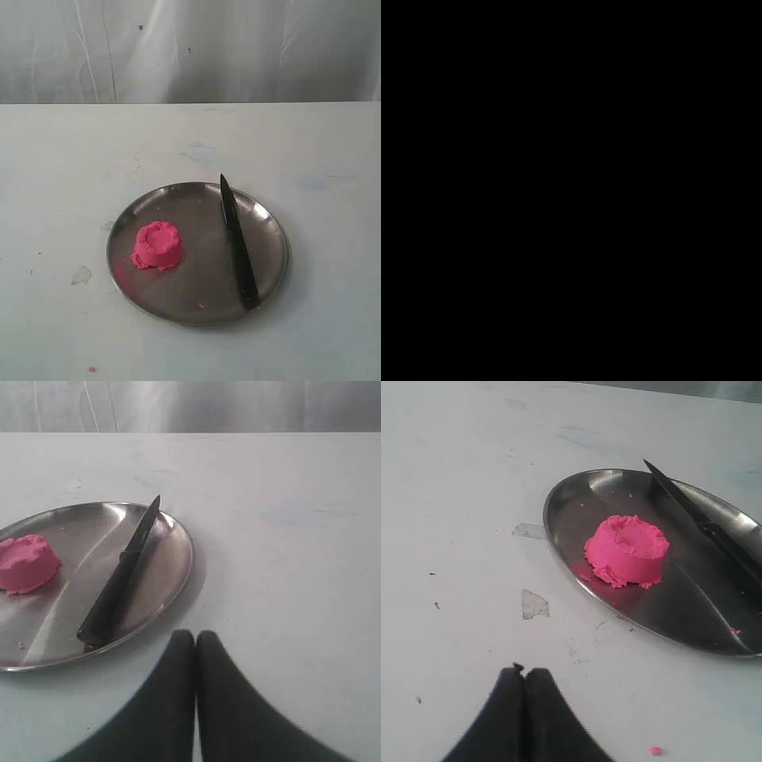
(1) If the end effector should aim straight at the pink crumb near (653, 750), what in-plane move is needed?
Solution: Right 3.1 inches, down 4.6 inches
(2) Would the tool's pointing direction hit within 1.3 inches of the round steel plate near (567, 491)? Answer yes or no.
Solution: No
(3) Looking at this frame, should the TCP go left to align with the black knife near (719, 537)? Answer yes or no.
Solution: No
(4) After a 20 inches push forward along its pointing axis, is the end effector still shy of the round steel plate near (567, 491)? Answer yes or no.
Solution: No
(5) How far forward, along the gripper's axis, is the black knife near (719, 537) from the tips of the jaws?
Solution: 12.0 inches
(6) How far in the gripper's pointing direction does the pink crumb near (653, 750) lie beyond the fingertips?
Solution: 4.6 inches
